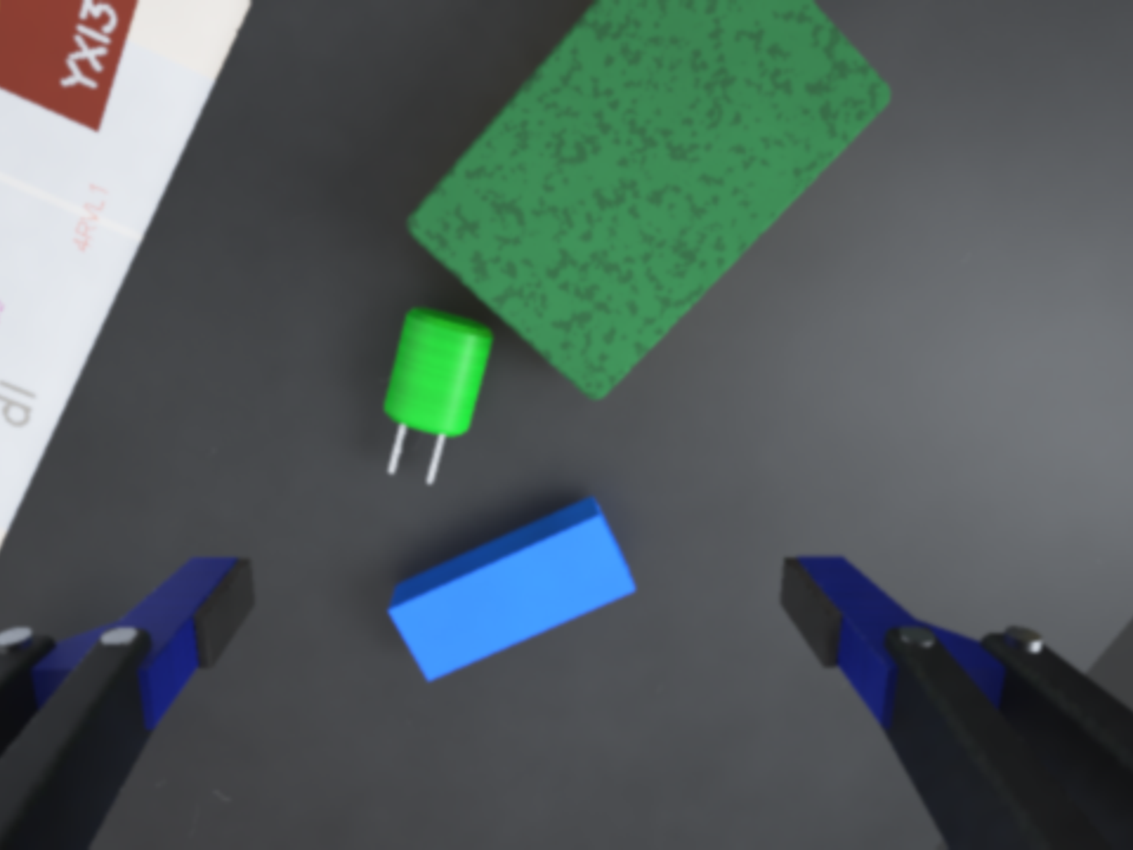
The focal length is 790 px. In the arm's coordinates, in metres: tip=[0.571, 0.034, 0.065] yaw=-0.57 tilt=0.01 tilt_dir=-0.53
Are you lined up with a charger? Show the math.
Charger: at (435, 376)
Going straight down, the gripper lands at: (511, 421)
Error right in the image ≈ -0.023 m
Error up in the image ≈ 0.020 m
Image right, in the arm's axes = (cos(yaw), sin(yaw)) = (cos(-0.57), sin(-0.57)) = (0.842, -0.540)
Image up, in the arm's axes = (-sin(yaw), cos(yaw)) = (0.540, 0.842)
Move = error right × image right + error up × image up = -0.023 × (0.842, -0.540) + 0.020 × (0.540, 0.842) = (-0.009, 0.029) m
Target = tip + move = (0.571, 0.034) + (-0.009, 0.029) = (0.562, 0.063) m
Length of the move = √((-0.009)² + 0.029²) = 0.030 m
Lined up (within 0.02 m)? 0.030 ≥ 0.02, so no
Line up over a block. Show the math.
Block: at (511, 589)
Going straight down, the gripper lands at: (511, 421)
Error right in the image ≈ -0.001 m
Error up in the image ≈ -0.052 m
Image right, in the arm's axes = (cos(yaw), sin(yaw)) = (cos(-0.57), sin(-0.57)) = (0.842, -0.540)
Image up, in the arm's axes = (-sin(yaw), cos(yaw)) = (0.540, 0.842)
Move = error right × image right + error up × image up = -0.001 × (0.842, -0.540) + (-0.052) × (0.540, 0.842) = (-0.029, -0.043) m
Target = tip + move = (0.571, 0.034) + (-0.029, -0.043) = (0.542, -0.009) m
Length of the move = √((-0.029)² + (-0.043)²) = 0.052 m
Lined up already (within 0.02 m)? 0.052 ≥ 0.02, so no
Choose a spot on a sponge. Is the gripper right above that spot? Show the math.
Sponge: at (643, 168)
Going straight down, the gripper lands at: (511, 421)
Error right in the image ≈ 0.034 m
Error up in the image ≈ 0.078 m
Image right, in the arm's axes = (cos(yaw), sin(yaw)) = (cos(-0.57), sin(-0.57)) = (0.842, -0.540)
Image up, in the arm's axes = (-sin(yaw), cos(yaw)) = (0.540, 0.842)
Move = error right × image right + error up × image up = 0.034 × (0.842, -0.540) + 0.078 × (0.540, 0.842) = (0.071, 0.047) m
Target = tip + move = (0.571, 0.034) + (0.071, 0.047) = (0.642, 0.081) m
Length of the move = √(0.071² + 0.047²) = 0.085 m
Lined up (within 0.02 m)? 0.085 ≥ 0.02, so no
